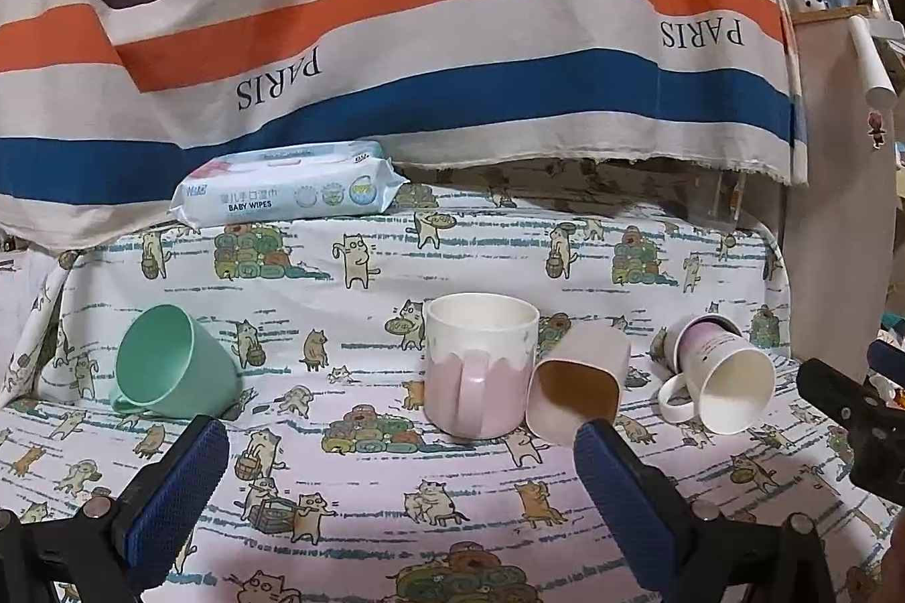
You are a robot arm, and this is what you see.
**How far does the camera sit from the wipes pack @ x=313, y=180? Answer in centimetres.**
That's 34.1 cm.

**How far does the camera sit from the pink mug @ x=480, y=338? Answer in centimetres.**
That's 26.0 cm.

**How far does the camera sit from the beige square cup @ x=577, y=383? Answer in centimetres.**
That's 29.6 cm.

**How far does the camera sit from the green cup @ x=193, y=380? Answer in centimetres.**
That's 29.0 cm.

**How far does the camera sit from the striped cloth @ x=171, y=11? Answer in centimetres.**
That's 29.0 cm.

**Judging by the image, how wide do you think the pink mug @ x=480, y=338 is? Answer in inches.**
2.9 in wide.

